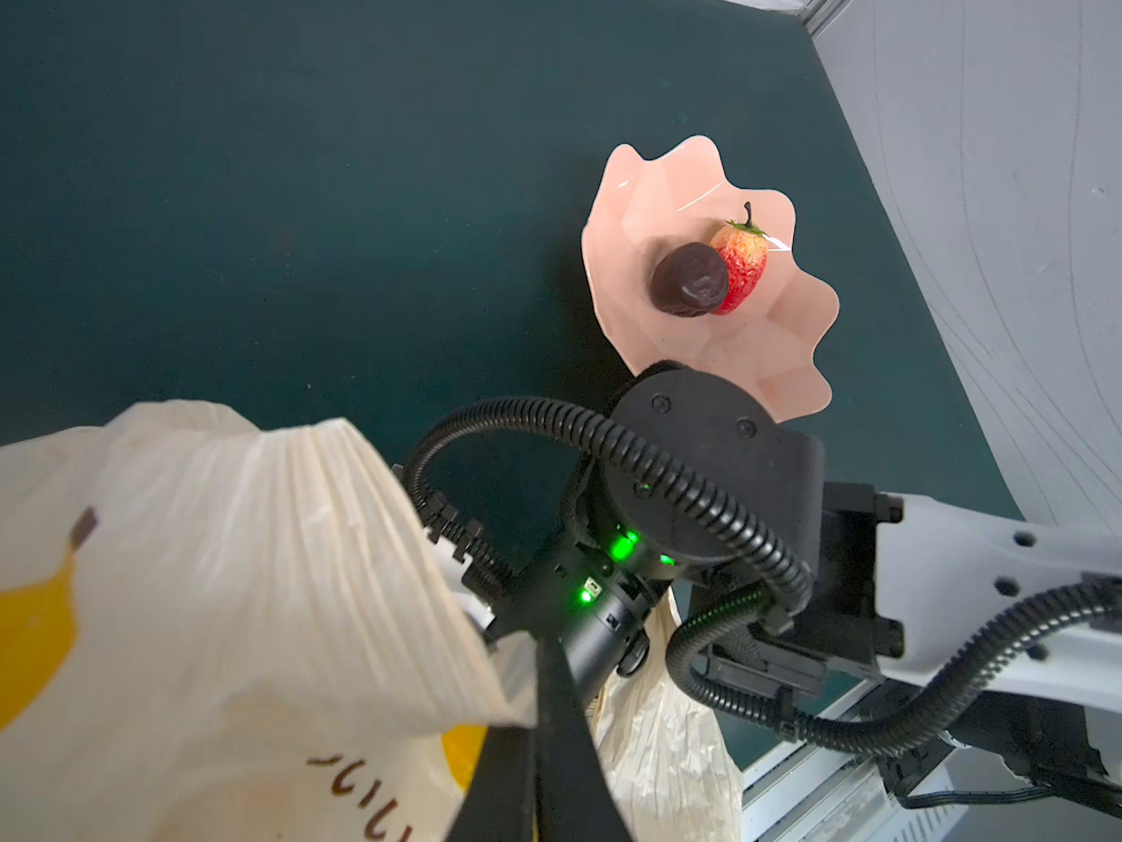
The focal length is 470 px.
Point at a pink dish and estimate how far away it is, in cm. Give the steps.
Pixel: (664, 203)
Endpoints: (585, 226), (838, 311)
Apparent size = sqrt((838 - 585)^2 + (311 - 226)^2) = 267 px
Physical size ≈ 22.9 cm
Distance from the camera = focal length * physical size / apparent size = 470 * 22.9 / 267 = 40.3 cm
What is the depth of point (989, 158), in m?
0.542
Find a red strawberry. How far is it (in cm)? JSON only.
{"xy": [739, 241], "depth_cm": 39.0}
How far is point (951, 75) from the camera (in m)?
0.556
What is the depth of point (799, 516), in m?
0.142
